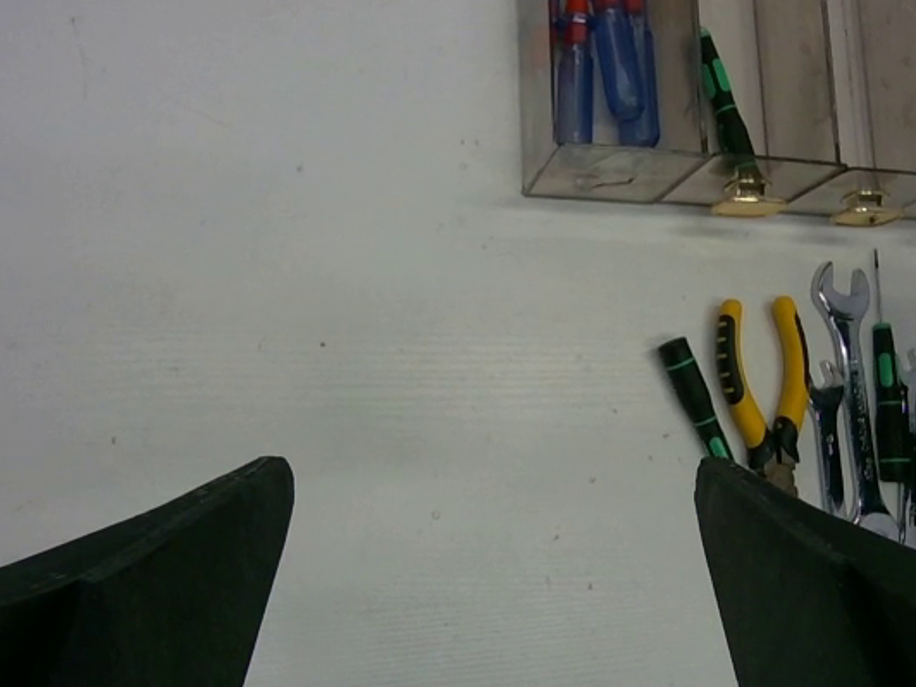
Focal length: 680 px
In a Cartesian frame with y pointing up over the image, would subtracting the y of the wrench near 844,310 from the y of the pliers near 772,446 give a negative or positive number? negative
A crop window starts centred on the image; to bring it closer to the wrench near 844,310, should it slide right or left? right
